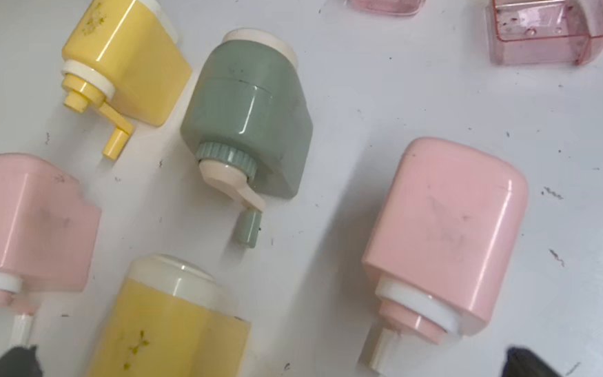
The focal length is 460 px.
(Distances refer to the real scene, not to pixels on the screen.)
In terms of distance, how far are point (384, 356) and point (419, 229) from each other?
7.5 cm

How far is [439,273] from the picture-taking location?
0.193 meters

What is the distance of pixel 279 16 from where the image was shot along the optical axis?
0.345m

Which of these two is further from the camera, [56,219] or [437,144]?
[56,219]

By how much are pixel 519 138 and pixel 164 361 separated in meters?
0.224

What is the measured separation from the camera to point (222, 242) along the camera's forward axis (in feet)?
0.971

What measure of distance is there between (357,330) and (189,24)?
0.250m

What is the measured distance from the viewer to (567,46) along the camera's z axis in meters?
0.274

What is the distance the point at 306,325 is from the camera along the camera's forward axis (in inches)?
10.71

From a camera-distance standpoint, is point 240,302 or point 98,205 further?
point 98,205

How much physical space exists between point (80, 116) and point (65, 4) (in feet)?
0.418

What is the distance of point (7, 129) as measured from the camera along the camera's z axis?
0.364m

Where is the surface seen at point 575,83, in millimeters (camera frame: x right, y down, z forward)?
(165, -61, 286)

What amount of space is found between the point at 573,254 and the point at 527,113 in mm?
79

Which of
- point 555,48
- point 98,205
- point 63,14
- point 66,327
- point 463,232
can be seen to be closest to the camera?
point 463,232

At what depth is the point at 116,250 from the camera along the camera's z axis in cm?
30.8

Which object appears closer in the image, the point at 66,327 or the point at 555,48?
the point at 555,48

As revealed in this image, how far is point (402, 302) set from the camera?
0.651ft

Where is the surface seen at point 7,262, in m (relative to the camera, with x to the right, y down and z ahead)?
(-0.155, 0.035, 0.240)

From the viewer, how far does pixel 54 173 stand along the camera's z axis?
0.877 feet

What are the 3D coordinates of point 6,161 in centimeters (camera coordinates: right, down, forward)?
(-16.9, -1.5, 25.3)

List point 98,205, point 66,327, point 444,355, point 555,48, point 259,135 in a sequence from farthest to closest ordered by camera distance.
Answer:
point 98,205 → point 66,327 → point 555,48 → point 444,355 → point 259,135

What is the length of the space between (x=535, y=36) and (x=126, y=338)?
0.872ft
